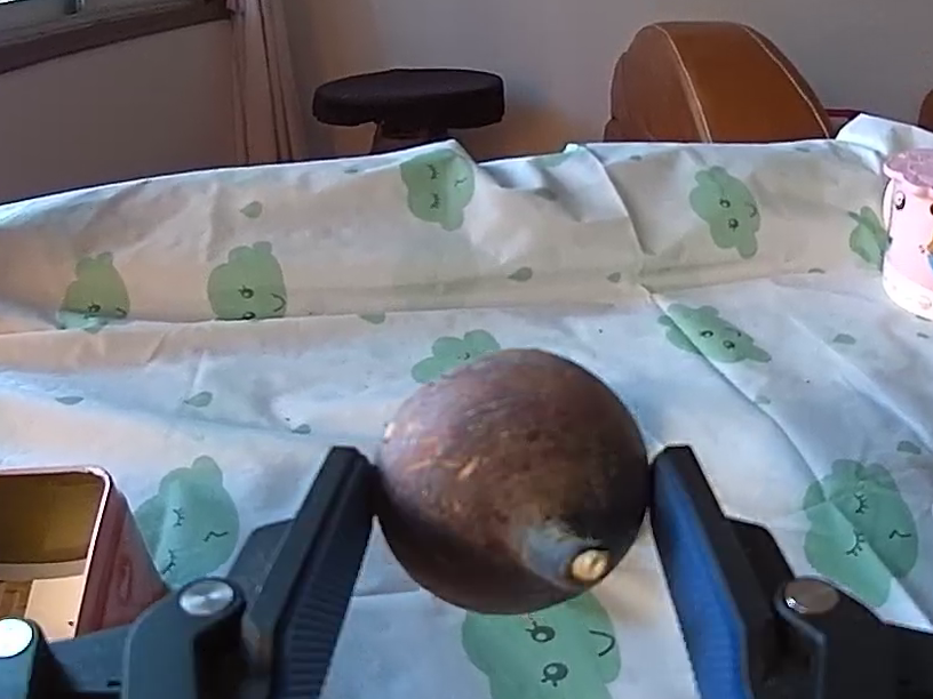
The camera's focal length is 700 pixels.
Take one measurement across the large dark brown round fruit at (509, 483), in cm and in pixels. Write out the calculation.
True size ~ 4.5 cm
Edge pixels: (388, 539), (635, 427)
Apparent size = sqrt((635 - 388)**2 + (539 - 427)**2) = 271 px
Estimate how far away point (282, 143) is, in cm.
224.3
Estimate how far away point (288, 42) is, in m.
2.213
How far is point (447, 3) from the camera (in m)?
2.341
